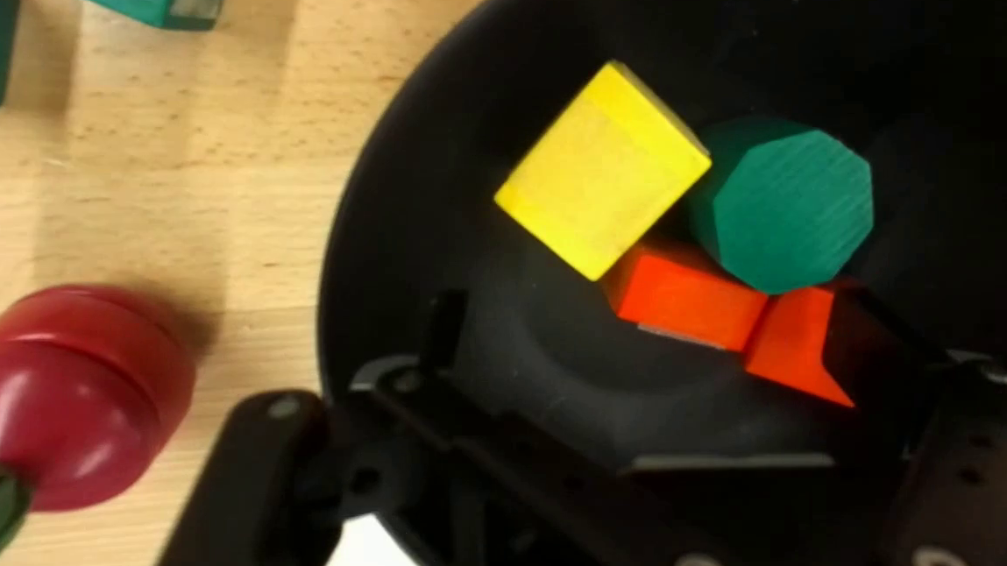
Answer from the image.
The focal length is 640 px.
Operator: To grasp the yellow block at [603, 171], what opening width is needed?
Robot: Just about 4.1 centimeters.
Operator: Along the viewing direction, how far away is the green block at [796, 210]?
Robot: I'd say 15.0 centimeters.
